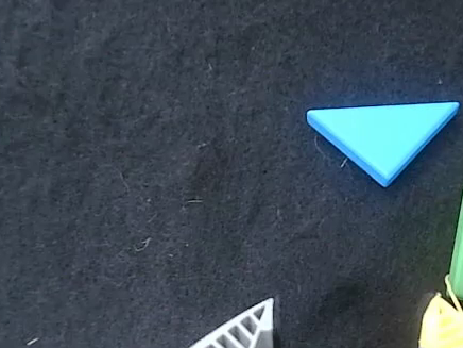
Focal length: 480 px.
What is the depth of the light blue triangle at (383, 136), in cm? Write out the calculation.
Physical size: about 2.6 cm
Edges: (382, 106), (387, 186)
Size in the image = sqrt((387 - 382)^2 + (186 - 106)^2) = 80 px
Distance = focal length * physical size / size in the image = 480 * 2.6 / 80 = 15.6 cm
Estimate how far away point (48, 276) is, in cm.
15.9
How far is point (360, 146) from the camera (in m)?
0.151
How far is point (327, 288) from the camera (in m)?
0.152
